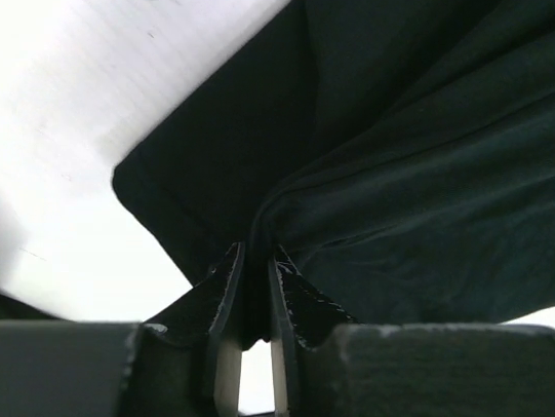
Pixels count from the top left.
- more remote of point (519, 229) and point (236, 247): point (519, 229)
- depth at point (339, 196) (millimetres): 155
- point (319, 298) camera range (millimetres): 93
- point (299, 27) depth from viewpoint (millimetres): 132
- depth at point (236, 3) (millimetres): 130
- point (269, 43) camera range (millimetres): 136
